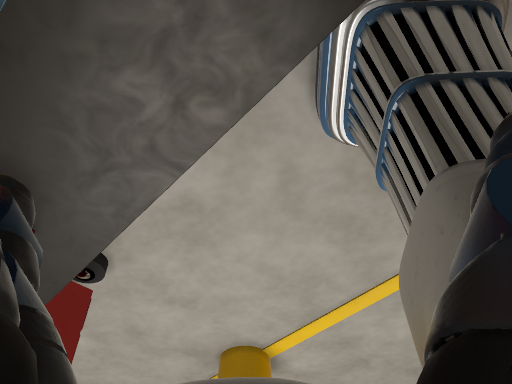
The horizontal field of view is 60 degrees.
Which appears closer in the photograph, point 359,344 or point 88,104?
point 88,104

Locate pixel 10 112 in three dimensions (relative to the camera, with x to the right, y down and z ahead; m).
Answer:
(-0.298, -0.096, 0.536)

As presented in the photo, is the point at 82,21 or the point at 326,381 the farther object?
the point at 326,381

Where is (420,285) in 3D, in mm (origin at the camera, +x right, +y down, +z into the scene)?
(258, 147, 693)

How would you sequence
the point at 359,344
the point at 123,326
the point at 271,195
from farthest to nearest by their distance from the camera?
the point at 359,344, the point at 123,326, the point at 271,195

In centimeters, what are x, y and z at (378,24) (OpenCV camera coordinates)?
(29.7, -40.6, 107.1)

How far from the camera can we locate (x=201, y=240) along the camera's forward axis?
193.0 cm

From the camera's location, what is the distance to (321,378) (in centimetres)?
282.5

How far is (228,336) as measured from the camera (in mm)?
2467

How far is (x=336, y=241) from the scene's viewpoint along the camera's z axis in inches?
76.72

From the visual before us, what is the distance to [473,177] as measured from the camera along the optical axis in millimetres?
631

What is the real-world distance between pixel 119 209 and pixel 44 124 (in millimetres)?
160

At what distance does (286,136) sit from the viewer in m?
1.570

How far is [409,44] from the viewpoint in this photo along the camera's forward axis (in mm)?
1000

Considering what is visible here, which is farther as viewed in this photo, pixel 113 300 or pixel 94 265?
pixel 113 300

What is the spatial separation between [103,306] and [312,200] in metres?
1.239

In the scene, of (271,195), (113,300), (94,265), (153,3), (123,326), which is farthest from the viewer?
(123,326)

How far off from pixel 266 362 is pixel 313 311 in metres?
0.474

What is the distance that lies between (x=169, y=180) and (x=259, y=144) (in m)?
1.001

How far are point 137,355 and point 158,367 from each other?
18.1 centimetres

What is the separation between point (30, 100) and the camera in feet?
1.724

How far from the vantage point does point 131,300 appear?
222.2 centimetres

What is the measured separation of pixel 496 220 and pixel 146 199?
59.5 centimetres
